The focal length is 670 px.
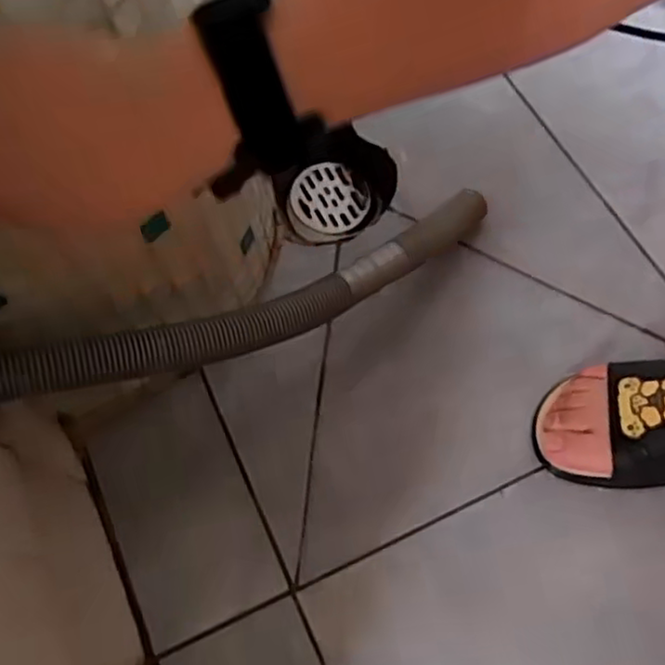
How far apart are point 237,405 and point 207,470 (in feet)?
0.197

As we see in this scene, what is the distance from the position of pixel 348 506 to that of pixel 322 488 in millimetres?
26

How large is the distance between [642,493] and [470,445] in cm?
13.3

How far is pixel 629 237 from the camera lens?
2.002 ft

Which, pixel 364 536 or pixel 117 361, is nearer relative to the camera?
pixel 117 361

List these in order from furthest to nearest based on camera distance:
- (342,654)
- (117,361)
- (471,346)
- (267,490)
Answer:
1. (471,346)
2. (267,490)
3. (342,654)
4. (117,361)

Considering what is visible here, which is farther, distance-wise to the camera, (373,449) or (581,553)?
(373,449)

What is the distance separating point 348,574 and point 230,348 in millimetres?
196

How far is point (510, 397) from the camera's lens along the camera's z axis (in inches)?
22.34

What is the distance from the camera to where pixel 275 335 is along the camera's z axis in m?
0.485

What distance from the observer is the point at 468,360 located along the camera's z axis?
23.16 inches

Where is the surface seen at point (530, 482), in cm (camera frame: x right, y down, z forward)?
(15.6, 11.8, 52.4)

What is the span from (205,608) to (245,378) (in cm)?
18.4

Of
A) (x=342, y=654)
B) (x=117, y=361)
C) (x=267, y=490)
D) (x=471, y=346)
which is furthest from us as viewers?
(x=471, y=346)

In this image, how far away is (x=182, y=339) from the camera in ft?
1.477

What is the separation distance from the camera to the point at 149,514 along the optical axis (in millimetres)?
540

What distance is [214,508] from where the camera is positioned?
544mm

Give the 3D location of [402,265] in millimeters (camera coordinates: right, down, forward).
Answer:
(57, -55, 548)

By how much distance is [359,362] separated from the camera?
588mm

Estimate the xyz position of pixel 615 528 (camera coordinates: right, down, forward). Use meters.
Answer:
(0.212, 0.147, 0.499)

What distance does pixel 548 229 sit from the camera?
24.92 inches

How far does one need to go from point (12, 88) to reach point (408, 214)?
473 millimetres
